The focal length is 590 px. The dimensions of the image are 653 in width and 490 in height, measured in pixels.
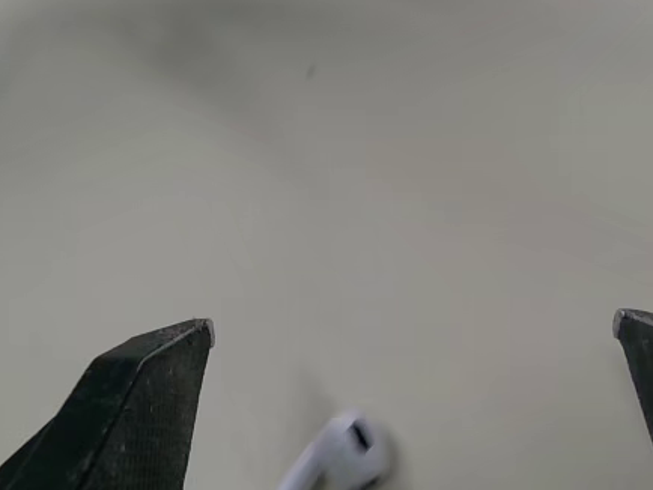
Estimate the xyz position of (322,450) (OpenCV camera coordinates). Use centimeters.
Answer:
(-0.1, 4.9, 13.6)

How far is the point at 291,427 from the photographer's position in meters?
0.141

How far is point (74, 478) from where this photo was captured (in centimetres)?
5.9

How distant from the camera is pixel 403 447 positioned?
13.1 centimetres

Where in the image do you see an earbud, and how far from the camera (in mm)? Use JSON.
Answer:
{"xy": [333, 463], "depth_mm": 134}

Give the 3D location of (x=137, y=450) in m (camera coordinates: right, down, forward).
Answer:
(-0.023, 0.025, 0.071)

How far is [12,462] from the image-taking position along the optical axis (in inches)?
2.47

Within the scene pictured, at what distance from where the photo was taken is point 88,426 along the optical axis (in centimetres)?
6.5

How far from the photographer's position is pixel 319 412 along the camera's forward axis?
142mm

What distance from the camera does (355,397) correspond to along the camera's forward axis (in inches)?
5.58

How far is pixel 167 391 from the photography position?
83 millimetres
